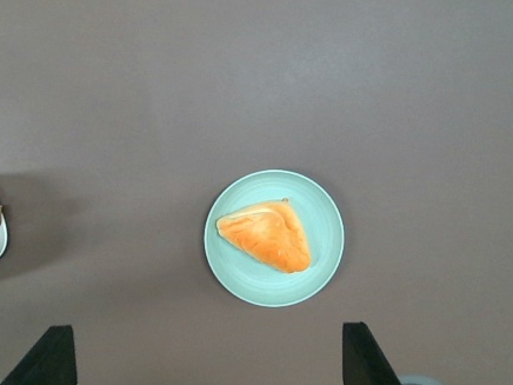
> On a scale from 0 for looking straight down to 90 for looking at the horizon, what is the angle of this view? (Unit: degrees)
8
